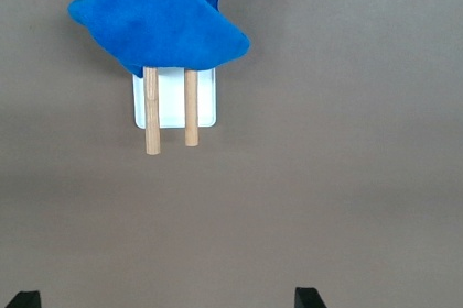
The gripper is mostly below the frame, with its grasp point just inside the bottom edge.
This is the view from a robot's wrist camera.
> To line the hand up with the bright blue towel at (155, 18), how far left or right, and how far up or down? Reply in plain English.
About 0.029 metres left and 0.151 metres up.
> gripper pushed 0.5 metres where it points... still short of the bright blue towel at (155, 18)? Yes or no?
no
